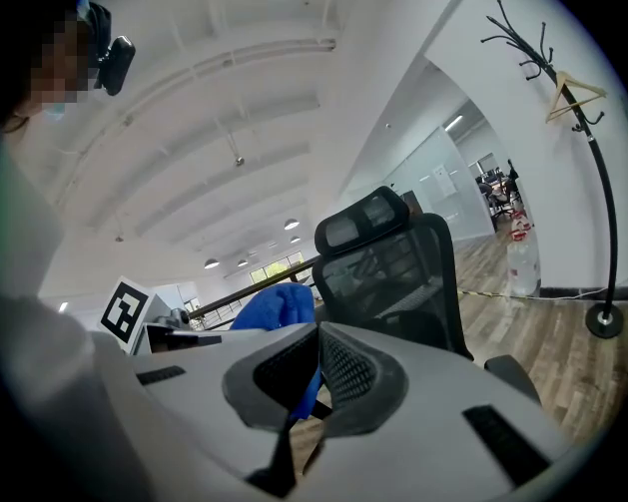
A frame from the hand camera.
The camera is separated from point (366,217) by 0.5 metres.
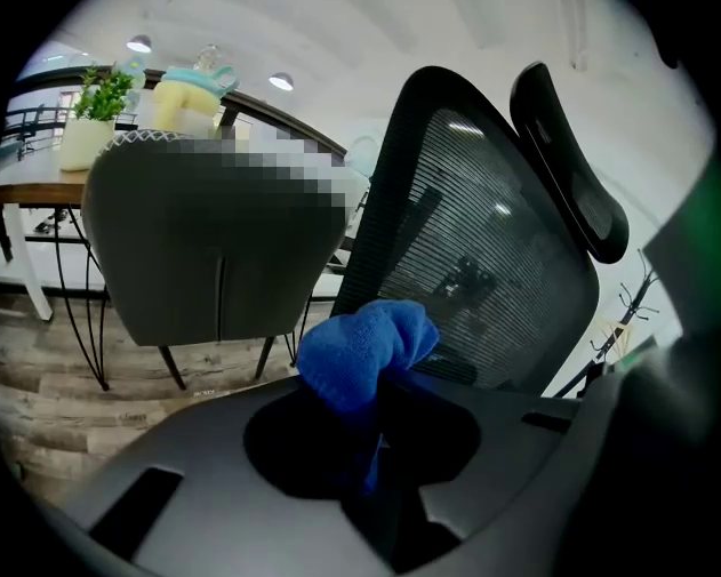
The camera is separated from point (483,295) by 0.2 metres.
